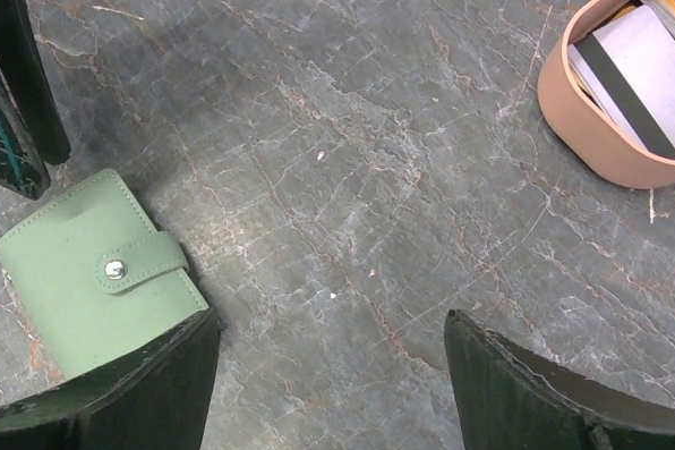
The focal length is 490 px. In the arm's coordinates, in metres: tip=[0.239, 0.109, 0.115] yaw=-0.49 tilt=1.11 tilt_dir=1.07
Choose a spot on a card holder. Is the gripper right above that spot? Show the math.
Card holder: pixel (96, 269)
Going straight down, the gripper lands at: (329, 343)
Gap right in the picture ≈ -0.114 m
Gap up in the picture ≈ 0.035 m
Picture right, in the arm's axes = (cos(yaw), sin(yaw)) = (cos(-0.49), sin(-0.49)) = (0.882, -0.471)
Picture up, in the arm's axes = (-sin(yaw), cos(yaw)) = (0.471, 0.882)
Move = gap right × picture right + gap up × picture up = -0.114 × (0.882, -0.471) + 0.035 × (0.471, 0.882) = (-0.084, 0.085) m
New position = tip + move = (0.239, 0.109) + (-0.084, 0.085) = (0.155, 0.194) m
Length of the move = √((-0.084)² + 0.085²) = 0.120 m
Lined up (within 0.02 m)? 0.120 ≥ 0.02, so no
